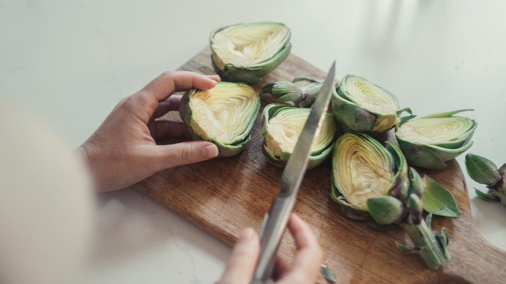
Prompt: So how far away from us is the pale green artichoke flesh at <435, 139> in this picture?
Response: Roughly 62.0 centimetres

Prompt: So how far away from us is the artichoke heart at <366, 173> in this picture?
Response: Roughly 59.2 centimetres

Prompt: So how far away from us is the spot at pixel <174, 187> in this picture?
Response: Roughly 61.5 centimetres

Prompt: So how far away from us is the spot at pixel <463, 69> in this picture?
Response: Roughly 77.3 centimetres

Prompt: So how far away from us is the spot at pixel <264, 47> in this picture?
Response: Roughly 68.7 centimetres

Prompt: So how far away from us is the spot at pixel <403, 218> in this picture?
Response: Roughly 56.2 centimetres

